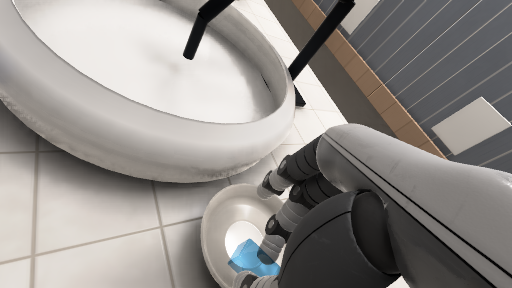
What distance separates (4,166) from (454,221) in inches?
12.59

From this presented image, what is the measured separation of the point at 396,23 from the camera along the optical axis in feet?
2.652

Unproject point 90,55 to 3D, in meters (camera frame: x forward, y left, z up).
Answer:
(0.325, 0.223, 0.119)

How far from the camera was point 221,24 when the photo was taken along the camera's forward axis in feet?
1.746

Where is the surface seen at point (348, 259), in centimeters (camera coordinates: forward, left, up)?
(9.2, -3.5, -4.4)

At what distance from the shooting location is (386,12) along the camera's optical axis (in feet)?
2.731

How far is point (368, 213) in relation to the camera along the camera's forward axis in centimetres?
9.2

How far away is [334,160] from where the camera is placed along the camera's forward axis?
13.5 centimetres

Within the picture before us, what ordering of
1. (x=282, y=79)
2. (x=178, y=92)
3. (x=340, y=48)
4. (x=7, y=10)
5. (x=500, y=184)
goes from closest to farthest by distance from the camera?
1. (x=500, y=184)
2. (x=7, y=10)
3. (x=178, y=92)
4. (x=282, y=79)
5. (x=340, y=48)

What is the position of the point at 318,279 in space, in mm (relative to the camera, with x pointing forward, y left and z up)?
(100, -26, -56)

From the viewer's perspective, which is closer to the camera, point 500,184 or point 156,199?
point 500,184

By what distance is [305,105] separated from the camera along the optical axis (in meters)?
0.583

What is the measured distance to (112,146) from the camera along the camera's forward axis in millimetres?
216

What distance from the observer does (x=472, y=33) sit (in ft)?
2.161

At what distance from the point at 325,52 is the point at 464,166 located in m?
1.186

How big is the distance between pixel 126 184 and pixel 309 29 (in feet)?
3.977

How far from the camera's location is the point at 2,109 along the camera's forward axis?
244 millimetres

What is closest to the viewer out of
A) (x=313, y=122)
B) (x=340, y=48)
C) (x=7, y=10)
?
(x=7, y=10)

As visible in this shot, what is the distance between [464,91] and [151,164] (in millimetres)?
830

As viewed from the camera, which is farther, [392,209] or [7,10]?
[7,10]

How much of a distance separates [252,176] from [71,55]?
0.287m

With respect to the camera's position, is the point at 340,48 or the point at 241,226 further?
the point at 340,48

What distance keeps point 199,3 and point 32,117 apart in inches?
16.12
